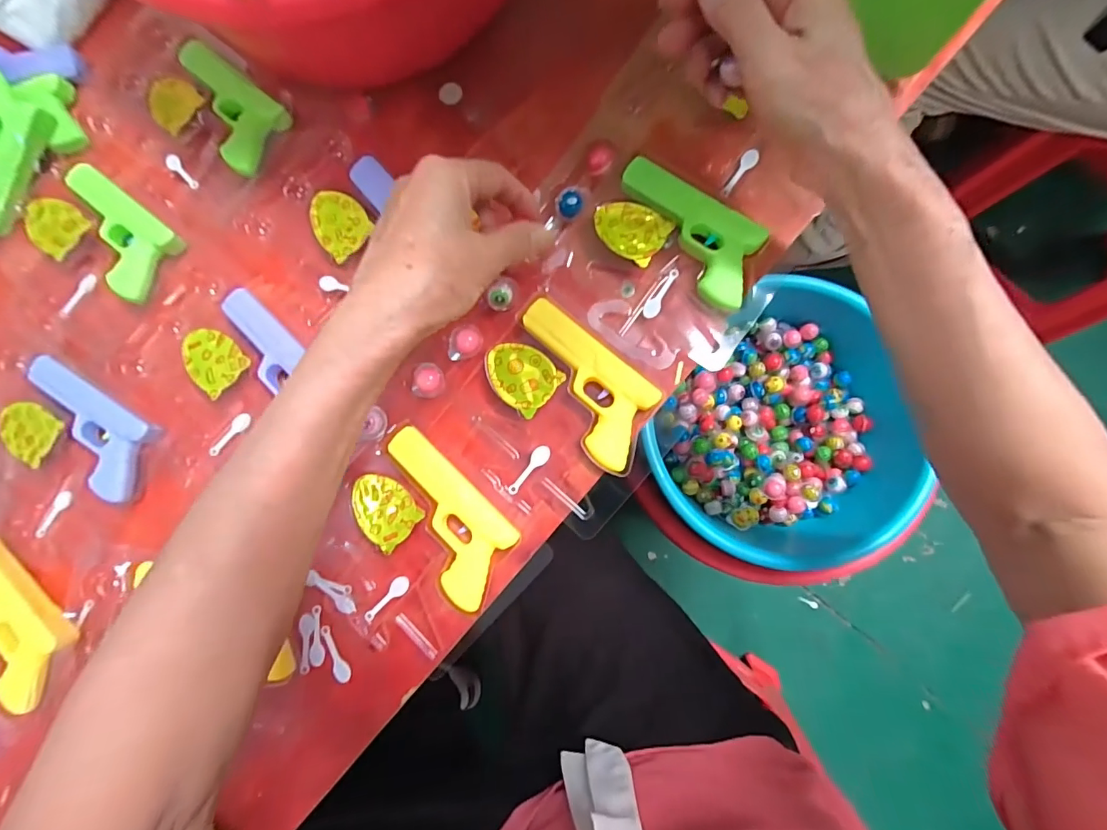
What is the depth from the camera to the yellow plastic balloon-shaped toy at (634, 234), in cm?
32.4
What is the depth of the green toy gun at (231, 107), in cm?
37.0
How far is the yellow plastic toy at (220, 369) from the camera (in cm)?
34.5
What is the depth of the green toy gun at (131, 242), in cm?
35.9
